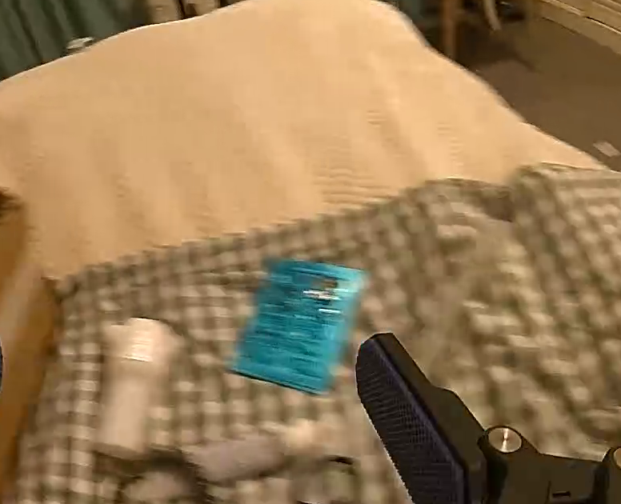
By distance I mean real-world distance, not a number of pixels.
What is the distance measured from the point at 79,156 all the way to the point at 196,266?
0.674 ft

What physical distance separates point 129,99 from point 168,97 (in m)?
0.047

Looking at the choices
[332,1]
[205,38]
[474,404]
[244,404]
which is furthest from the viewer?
[332,1]

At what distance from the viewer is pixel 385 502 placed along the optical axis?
260mm

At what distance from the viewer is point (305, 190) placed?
446mm

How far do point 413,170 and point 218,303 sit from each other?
0.675 feet

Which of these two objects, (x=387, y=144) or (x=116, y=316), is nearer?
(x=116, y=316)

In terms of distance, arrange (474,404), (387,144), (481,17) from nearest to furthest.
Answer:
1. (474,404)
2. (387,144)
3. (481,17)

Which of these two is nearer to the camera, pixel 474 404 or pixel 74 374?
pixel 474 404

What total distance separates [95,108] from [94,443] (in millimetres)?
391

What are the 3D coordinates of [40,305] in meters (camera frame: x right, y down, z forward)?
(-0.198, 0.044, 0.327)

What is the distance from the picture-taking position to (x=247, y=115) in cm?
51.2

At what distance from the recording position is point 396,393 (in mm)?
103

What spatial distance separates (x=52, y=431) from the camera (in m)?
0.292

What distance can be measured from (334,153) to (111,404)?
0.999ft

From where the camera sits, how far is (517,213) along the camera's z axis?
0.361 metres

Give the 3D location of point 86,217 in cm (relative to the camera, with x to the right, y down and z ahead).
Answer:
(-21.2, -3.1, 43.4)

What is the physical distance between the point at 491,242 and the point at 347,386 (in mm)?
137

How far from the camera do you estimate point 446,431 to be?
0.087m

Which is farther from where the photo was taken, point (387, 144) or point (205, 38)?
point (205, 38)

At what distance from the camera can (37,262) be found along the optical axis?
12.82 inches

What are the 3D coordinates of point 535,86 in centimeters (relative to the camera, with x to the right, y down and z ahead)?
(94.7, -61.8, 177.9)

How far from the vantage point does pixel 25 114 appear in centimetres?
51.3
